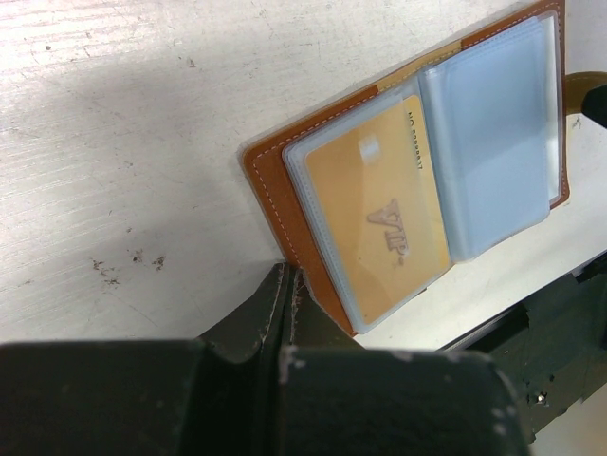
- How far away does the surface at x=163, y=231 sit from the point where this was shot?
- 126 millimeters.
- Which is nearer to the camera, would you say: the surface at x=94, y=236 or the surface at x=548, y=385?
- The surface at x=94, y=236.
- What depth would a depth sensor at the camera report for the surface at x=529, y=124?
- 168 millimeters.
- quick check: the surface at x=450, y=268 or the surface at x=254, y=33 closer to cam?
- The surface at x=254, y=33.
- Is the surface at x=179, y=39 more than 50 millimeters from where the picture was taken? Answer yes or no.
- Yes.
